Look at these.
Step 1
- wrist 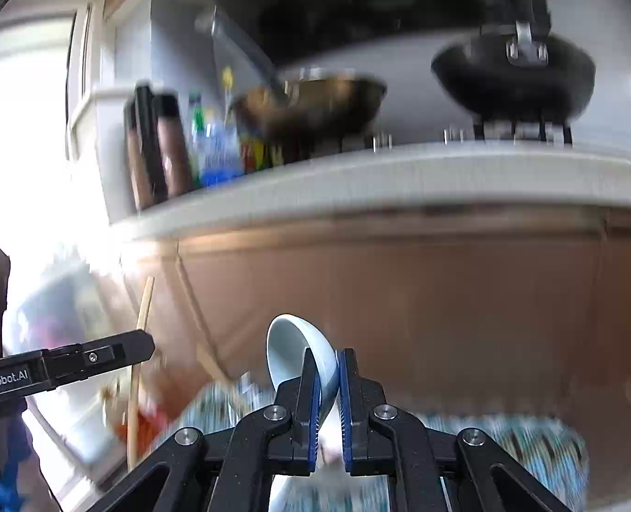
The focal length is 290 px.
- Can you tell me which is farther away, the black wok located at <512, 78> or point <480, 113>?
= point <480, 113>
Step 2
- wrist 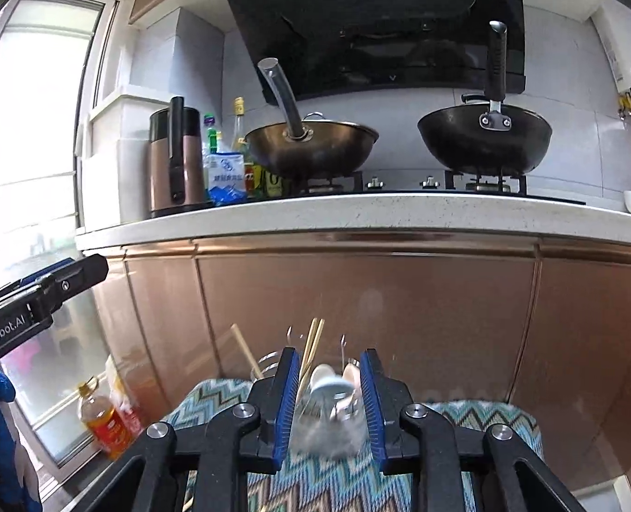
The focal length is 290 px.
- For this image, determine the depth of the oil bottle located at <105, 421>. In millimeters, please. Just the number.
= 651
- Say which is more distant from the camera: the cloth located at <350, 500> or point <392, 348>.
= point <392, 348>
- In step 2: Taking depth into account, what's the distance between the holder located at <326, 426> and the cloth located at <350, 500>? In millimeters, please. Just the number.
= 105
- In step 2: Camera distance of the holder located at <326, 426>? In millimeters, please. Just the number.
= 310
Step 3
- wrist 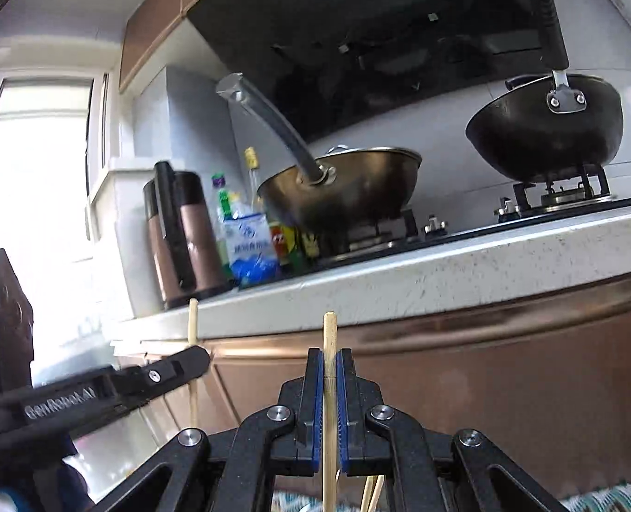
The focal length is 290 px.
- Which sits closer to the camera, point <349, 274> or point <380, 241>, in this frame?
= point <349, 274>
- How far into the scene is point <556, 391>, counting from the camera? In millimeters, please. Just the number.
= 165
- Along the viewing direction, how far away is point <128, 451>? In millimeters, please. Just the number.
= 753
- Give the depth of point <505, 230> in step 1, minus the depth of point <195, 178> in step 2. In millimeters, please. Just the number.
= -389
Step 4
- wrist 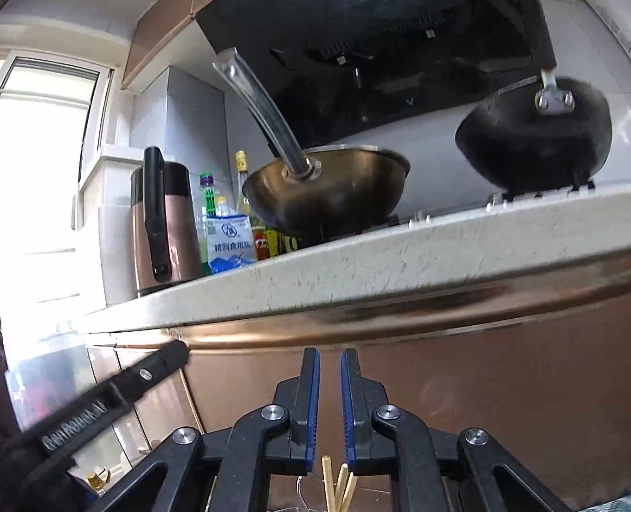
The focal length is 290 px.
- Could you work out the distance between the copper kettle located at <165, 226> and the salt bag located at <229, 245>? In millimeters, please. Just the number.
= 186
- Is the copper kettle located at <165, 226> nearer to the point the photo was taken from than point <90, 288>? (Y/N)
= Y.
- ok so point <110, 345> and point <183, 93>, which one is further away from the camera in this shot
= point <183, 93>
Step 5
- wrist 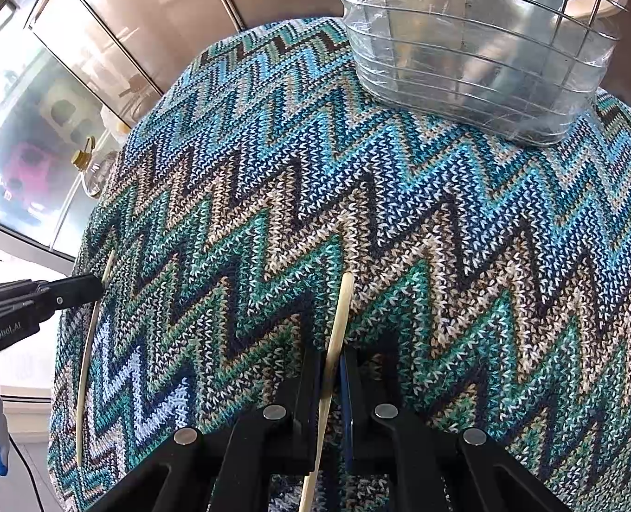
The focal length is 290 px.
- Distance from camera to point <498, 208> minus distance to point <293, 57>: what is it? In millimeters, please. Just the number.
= -78
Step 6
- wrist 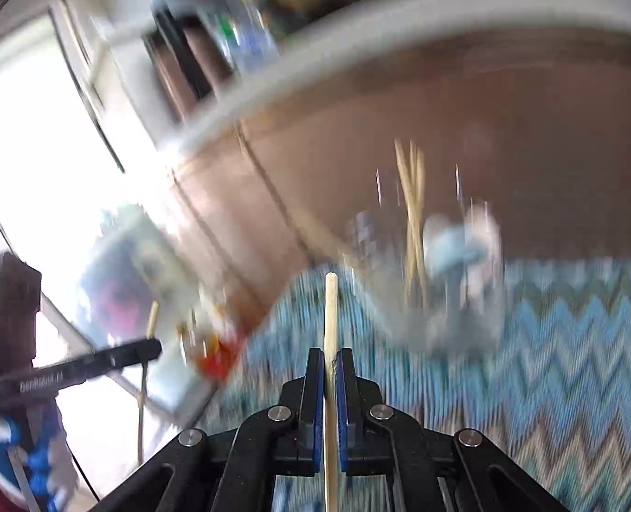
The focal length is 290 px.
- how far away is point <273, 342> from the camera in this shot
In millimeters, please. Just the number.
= 400
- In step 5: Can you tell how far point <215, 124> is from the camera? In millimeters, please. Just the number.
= 185
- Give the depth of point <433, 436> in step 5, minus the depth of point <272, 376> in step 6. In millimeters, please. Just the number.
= -290
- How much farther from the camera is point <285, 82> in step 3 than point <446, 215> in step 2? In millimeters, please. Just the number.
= 378
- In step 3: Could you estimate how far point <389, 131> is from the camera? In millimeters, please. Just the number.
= 769
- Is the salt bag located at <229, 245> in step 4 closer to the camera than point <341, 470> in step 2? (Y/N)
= N.
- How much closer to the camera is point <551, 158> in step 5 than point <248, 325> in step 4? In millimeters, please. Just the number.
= 158
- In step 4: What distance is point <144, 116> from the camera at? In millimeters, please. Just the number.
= 840
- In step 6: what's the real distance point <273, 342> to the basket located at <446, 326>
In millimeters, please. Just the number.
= 250
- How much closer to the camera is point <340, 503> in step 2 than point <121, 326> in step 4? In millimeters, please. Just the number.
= 171
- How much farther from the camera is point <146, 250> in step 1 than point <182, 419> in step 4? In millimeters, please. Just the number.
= 111
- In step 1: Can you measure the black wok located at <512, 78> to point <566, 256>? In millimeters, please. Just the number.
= 279
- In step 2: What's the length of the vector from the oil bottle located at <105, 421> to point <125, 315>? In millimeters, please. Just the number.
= 438
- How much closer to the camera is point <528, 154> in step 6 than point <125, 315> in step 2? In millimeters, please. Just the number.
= 423
